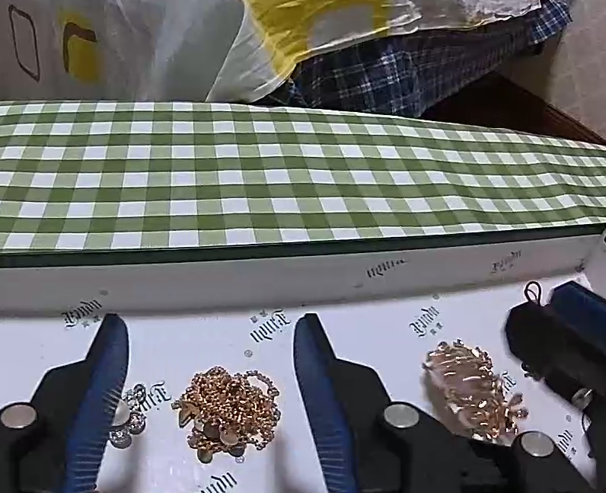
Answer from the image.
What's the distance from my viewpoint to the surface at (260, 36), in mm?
326 mm

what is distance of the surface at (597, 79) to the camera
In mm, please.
1315 mm

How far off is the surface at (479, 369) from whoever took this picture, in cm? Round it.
19 cm

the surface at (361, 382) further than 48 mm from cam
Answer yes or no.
yes

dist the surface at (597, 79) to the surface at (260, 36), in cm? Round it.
151 cm

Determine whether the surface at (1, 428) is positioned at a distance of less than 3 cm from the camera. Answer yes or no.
no

